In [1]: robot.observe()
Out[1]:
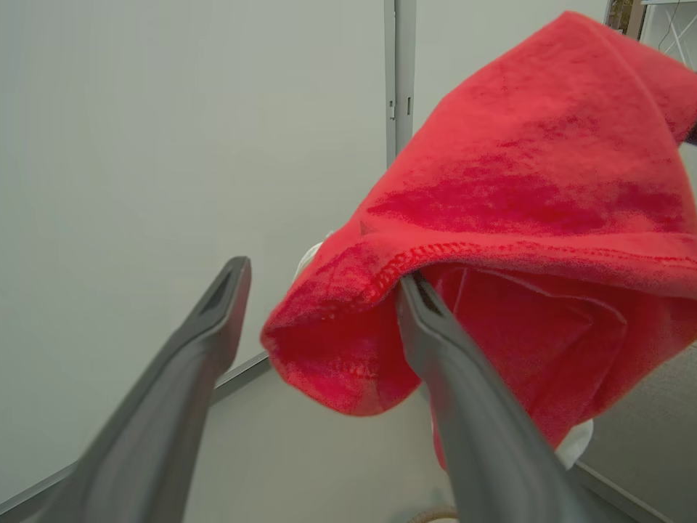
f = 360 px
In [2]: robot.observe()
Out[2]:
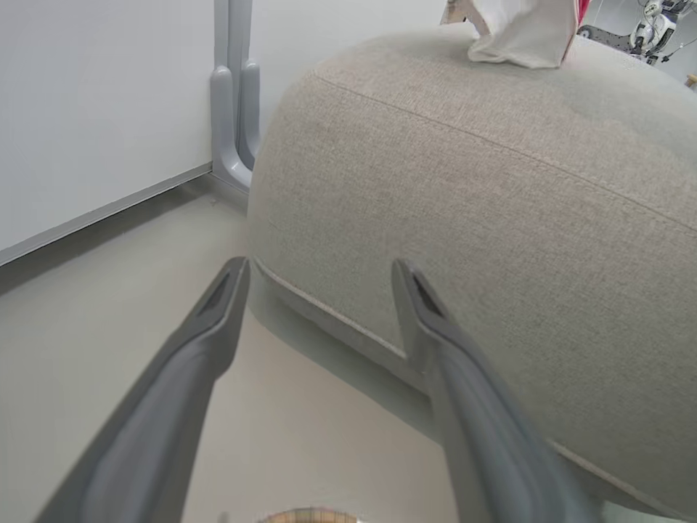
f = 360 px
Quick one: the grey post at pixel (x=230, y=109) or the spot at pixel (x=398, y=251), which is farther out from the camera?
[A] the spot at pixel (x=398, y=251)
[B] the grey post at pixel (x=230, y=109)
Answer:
B
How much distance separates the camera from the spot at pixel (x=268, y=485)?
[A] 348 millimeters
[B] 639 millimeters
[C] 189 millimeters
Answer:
A
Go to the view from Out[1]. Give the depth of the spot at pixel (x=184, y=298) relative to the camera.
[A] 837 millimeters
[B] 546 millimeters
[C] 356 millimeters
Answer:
B
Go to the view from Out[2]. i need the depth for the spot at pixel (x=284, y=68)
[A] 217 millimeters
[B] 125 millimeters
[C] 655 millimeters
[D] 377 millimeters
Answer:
C
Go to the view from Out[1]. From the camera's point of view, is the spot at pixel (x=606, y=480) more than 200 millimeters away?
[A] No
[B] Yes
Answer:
B
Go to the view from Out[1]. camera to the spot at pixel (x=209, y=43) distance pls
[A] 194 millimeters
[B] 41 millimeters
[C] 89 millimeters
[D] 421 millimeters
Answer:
D
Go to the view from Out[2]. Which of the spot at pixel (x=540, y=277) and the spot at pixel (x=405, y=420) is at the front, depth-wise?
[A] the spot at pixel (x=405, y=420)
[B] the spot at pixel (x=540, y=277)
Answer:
B
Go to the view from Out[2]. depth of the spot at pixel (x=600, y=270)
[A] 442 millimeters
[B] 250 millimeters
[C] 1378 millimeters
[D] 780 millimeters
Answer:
B
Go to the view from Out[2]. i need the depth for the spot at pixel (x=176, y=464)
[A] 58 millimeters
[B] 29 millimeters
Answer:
A
